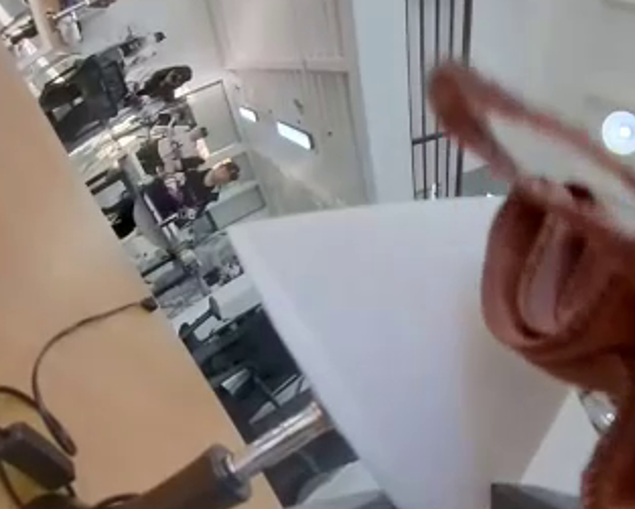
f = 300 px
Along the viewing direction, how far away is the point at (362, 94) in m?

Approximately 2.33 m

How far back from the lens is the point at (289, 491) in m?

Approximately 1.13 m

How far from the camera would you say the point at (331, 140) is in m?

Approximately 3.45 m

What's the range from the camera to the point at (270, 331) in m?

Approximately 1.64 m

